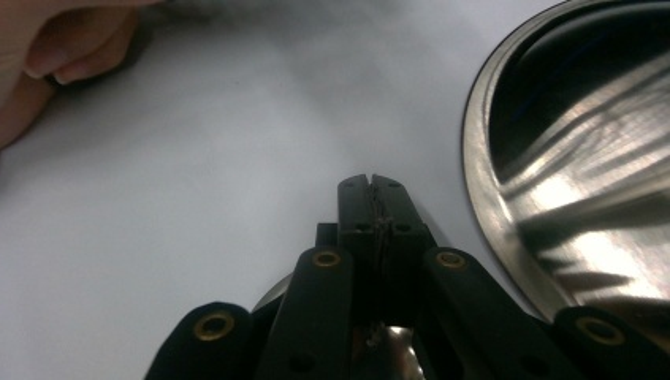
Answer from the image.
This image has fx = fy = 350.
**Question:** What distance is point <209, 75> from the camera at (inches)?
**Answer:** 6 inches.

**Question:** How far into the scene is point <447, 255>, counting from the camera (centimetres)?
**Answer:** 7 centimetres.

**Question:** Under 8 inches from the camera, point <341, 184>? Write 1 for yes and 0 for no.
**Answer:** 1

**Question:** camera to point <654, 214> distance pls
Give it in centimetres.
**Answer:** 10 centimetres.

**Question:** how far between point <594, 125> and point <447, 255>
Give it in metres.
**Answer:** 0.09 metres.

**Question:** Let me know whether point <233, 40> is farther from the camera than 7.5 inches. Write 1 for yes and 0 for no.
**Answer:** 0

